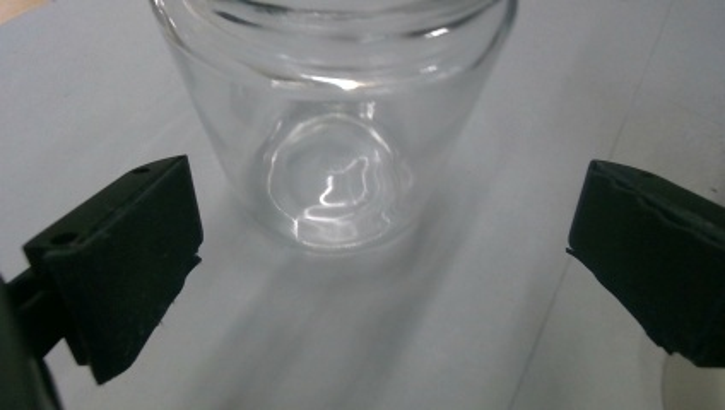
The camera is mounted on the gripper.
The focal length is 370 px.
### Determine whether the spot at (551, 359) or the spot at (339, 204) is closer to the camera.
(A) the spot at (339, 204)
(B) the spot at (551, 359)
(B)

### The spot at (349, 164) is how far from the camera?
(A) 6.0 inches
(B) 9.3 inches
(A)

### Length of the straight line joining the spot at (349, 164) and the spot at (182, 161)?
(A) 6.2 inches
(B) 3.2 inches
(C) 1.7 inches
(D) 0.9 inches
(B)

### distance camera the spot at (182, 161)
(A) 2.0 inches
(B) 3.0 inches
(B)

